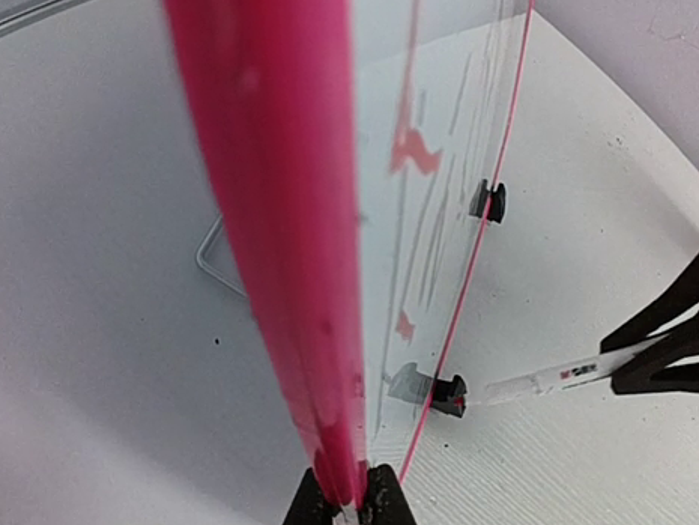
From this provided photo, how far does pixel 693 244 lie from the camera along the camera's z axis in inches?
19.65

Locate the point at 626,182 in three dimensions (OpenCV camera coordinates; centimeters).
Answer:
(29.9, -8.2, 49.4)

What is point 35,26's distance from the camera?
0.31 m

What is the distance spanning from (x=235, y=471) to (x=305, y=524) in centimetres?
18.2

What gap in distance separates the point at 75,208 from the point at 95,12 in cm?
18.7

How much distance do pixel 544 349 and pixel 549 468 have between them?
8.5 cm

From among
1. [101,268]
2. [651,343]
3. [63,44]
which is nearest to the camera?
[651,343]

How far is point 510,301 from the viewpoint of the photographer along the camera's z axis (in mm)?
353

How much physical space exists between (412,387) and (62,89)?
0.30 metres

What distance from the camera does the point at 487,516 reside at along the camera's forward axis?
27.1 cm

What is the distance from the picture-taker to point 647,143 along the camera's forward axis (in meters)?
0.56

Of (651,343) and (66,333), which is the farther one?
(66,333)

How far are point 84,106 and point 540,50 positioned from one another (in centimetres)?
51.5

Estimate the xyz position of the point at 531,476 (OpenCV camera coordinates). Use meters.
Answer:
(0.114, 0.137, 0.293)

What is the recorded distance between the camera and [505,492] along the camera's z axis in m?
0.28

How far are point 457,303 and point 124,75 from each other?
283mm

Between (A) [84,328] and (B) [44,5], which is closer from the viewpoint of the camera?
(A) [84,328]

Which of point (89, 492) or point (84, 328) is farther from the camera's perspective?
point (84, 328)

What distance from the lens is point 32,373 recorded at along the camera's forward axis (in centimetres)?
21.9

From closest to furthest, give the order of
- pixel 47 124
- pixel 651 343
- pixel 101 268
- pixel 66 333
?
pixel 651 343 < pixel 66 333 < pixel 101 268 < pixel 47 124

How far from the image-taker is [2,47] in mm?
293

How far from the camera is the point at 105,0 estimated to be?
350 mm

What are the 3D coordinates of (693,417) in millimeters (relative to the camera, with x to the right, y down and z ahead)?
(304, 144, 372)
